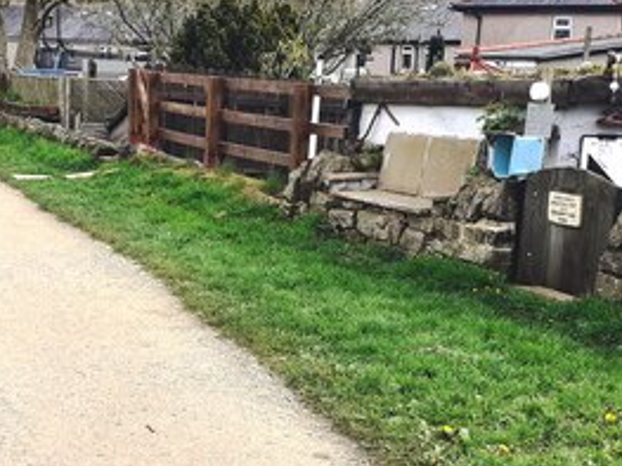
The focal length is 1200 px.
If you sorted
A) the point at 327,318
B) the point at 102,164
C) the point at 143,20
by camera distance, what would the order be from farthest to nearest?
1. the point at 143,20
2. the point at 102,164
3. the point at 327,318

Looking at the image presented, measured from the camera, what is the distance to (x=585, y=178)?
869 centimetres

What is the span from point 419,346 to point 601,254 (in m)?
1.87

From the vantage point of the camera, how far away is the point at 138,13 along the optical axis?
24.0 m

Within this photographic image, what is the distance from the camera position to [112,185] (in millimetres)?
15047

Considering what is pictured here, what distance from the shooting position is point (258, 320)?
26.5ft

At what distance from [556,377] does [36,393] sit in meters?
2.87

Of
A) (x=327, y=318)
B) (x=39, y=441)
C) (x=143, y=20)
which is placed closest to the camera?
(x=39, y=441)

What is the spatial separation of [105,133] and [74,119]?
7.63ft

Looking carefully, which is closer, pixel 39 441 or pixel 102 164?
pixel 39 441

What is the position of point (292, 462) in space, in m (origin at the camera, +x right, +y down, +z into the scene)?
(-0.09, 1.07, 5.54)

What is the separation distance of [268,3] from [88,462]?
16.4m

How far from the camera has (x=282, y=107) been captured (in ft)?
48.5

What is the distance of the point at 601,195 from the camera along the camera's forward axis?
8545 millimetres

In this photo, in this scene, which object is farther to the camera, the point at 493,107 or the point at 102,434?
the point at 493,107

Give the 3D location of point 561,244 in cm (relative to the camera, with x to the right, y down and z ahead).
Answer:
(183, 9, 892)

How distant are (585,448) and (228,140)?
1090 centimetres

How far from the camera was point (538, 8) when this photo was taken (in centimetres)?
4041

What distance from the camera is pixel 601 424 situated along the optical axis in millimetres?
5969

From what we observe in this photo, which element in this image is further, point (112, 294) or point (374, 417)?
point (112, 294)

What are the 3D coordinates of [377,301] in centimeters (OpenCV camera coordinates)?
(47, 49, 857)

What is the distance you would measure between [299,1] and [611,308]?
47.9 ft

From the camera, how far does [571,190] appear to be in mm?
8828
